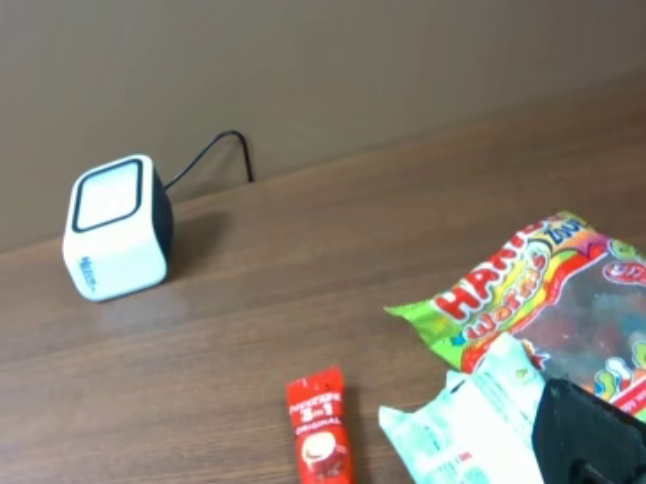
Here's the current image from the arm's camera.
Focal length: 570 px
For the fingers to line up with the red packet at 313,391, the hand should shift 3.0 centimetres right.
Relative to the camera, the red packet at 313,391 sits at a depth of 32.6 centimetres.
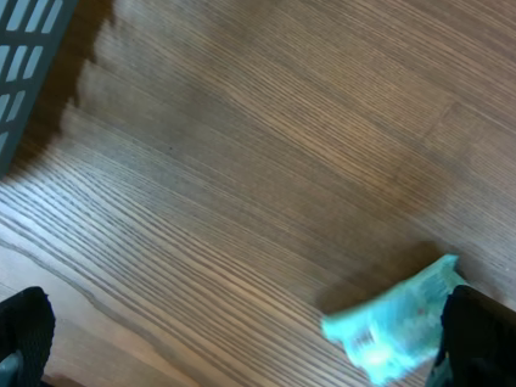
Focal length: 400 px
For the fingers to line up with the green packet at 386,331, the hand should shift 12.1 centimetres right.
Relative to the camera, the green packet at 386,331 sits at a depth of 34.8 centimetres.
